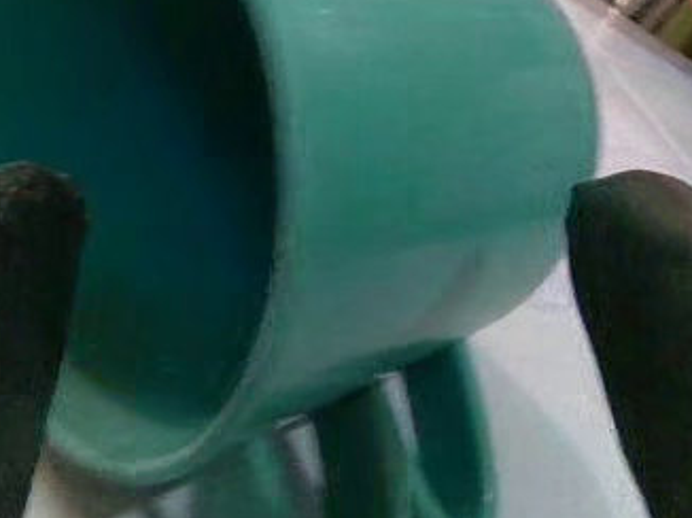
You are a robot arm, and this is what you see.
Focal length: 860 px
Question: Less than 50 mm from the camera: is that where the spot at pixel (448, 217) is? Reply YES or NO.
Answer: NO.

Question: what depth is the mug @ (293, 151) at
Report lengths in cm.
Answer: 8.9 cm from the camera.

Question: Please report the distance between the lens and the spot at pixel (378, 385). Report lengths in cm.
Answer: It's about 13.2 cm away.

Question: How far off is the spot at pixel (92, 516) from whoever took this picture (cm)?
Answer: Around 12.1 cm.

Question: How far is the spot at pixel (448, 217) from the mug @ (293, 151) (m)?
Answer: Just about 0.029 m.

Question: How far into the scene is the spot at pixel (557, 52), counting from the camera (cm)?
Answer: It's 13.4 cm away.

